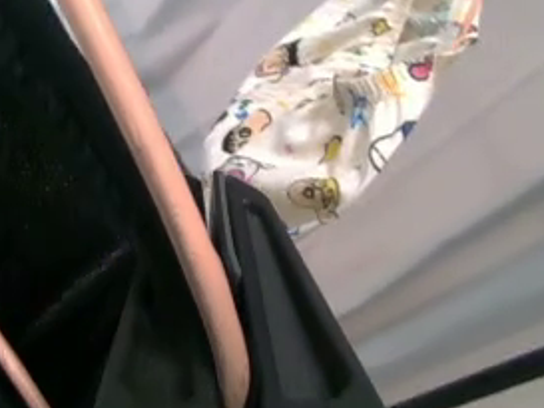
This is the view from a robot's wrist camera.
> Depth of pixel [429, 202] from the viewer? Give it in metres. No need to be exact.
Looks like 1.38 metres.
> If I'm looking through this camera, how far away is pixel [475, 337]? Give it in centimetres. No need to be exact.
Approximately 137 centimetres.
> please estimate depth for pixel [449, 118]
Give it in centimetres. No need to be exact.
132 centimetres.
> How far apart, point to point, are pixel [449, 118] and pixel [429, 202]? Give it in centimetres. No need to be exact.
They're about 17 centimetres apart.
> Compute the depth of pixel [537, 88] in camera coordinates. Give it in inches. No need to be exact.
About 48 inches.
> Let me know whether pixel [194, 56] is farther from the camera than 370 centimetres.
No
